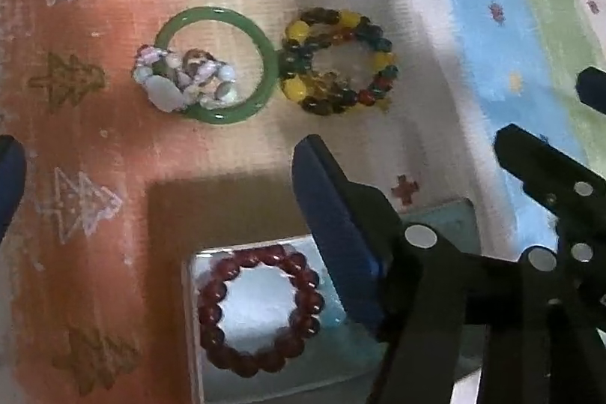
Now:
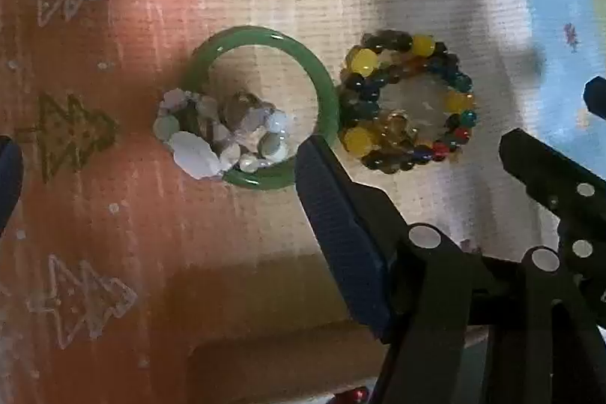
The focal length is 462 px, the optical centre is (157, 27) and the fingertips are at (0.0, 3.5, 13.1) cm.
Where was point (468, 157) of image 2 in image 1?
[397, 106]
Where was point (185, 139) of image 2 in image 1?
[157, 81]
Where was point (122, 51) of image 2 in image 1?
[109, 24]
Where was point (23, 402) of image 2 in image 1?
[29, 294]
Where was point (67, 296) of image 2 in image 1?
[68, 199]
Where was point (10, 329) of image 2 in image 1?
[21, 228]
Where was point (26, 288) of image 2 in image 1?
[36, 195]
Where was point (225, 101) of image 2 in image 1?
[188, 57]
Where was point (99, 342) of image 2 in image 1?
[92, 238]
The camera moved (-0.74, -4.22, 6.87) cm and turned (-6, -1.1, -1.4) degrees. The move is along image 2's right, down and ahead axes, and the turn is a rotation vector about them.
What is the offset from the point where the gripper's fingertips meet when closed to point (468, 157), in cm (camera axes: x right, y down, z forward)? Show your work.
Match in image 1: (397, 106)
Lens distortion: too large to triangulate
Depth by eye ≈ 19.6 cm
Right of the camera ≈ 16.4 cm
Down from the camera ≈ 6.8 cm
Offset = (right, down, depth) - fingertips = (16.4, 6.8, 19.6) - (0.0, 3.5, 13.1) = (16.4, 3.3, 6.5) cm
If I closed now, would that point be between the fingertips? no
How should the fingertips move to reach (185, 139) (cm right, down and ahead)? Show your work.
Match in image 1: (157, 81)
Lens distortion: small
Corrected for the turn = (157, 81) rotated by (6, 1.1, 1.4) degrees = (165, 32)
Disparity in y = 32 - 139 = -107 px
Pixels from centre = 32 - 27 = 5 px
Depth = (focal length · move down - pixels from centre · move ahead) / disparity = (462 · (-4.22) - 5 · 6.87) / (-107) = (-1949.64 - 34.35) / (-107) = -1983.99 / (-107) = 18.5 cm
Right of the camera = (x - centre x) · depth / focal length = (185 - 157) · 18.5 / 462 = 1.1 cm
Down from the camera = (y - centre y) · depth / focal length = (139 - 27) · 18.5 / 462 = 4.5 cm
Offset = (right, down, depth) - fingertips = (1.1, 4.5, 18.5) - (0.0, 3.5, 13.1) = (1.1, 1.0, 5.4) cm
If I closed now, would that point be between the fingertips? no
